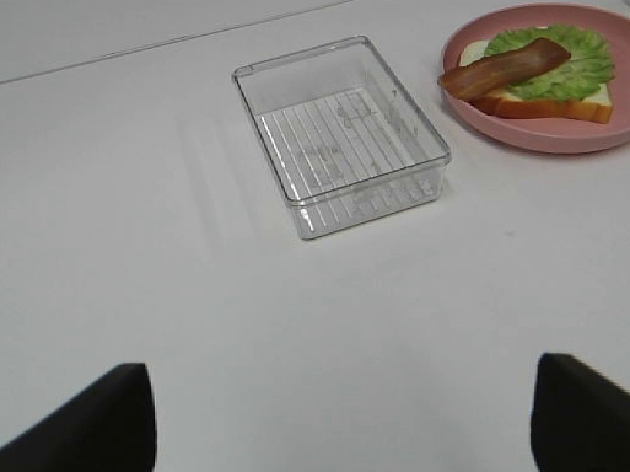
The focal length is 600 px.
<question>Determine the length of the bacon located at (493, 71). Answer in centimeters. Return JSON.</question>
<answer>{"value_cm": 11.6}</answer>
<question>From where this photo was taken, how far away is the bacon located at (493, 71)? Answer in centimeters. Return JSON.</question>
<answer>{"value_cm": 53.5}</answer>
